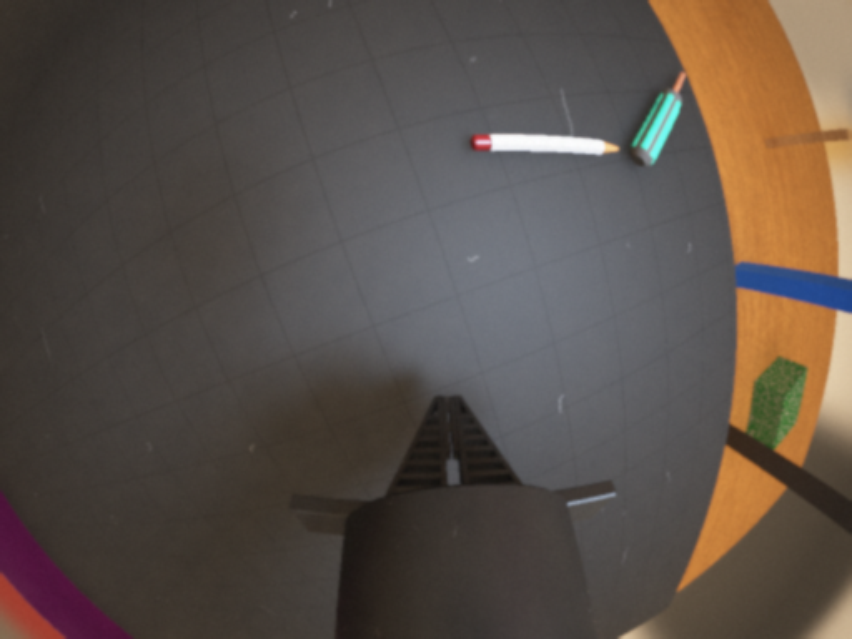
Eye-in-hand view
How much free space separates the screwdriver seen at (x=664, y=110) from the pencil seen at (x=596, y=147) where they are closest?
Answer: 0.5 centimetres.
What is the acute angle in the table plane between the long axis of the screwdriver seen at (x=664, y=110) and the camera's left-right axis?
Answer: 54 deg.
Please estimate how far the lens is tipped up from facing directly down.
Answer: 14 deg.
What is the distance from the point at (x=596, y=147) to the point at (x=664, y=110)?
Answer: 6.5 centimetres.
